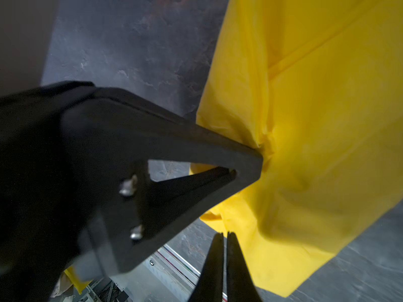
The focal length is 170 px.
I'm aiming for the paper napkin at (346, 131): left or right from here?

right

